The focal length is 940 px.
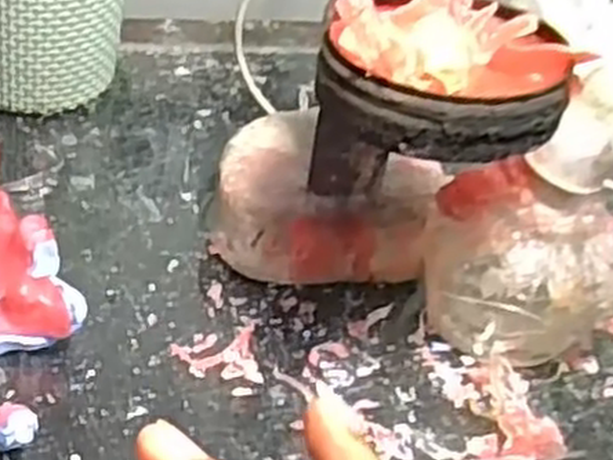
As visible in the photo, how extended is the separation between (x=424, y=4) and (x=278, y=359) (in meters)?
0.15

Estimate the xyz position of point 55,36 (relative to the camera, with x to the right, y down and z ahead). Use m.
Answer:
(-0.122, -0.096, 0.456)

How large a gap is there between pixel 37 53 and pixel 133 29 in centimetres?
12.3

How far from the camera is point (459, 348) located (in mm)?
412

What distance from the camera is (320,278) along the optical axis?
1.393 ft

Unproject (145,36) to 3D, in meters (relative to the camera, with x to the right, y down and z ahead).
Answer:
(-0.097, -0.117, 0.573)

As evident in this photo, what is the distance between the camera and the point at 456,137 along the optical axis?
0.30m

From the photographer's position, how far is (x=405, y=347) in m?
0.41

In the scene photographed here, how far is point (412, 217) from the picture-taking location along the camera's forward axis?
42.1 cm

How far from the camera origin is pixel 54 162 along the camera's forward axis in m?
0.45

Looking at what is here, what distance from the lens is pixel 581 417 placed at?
402 mm

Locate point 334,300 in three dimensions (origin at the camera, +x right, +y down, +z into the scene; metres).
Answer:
(0.010, 0.031, 0.423)

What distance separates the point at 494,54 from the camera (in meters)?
0.32

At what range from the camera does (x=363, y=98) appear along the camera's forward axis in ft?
0.99
